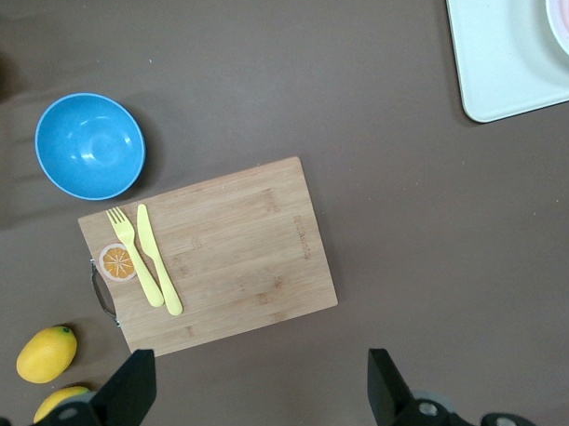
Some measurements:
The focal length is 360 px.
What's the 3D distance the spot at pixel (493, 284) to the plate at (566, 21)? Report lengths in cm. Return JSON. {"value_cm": 40.5}
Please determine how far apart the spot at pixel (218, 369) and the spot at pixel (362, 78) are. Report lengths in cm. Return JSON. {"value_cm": 50.3}
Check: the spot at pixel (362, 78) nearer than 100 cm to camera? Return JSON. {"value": true}
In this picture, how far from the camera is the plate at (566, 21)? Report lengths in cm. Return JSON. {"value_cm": 52.8}
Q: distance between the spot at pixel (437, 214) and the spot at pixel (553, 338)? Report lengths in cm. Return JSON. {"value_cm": 31.2}
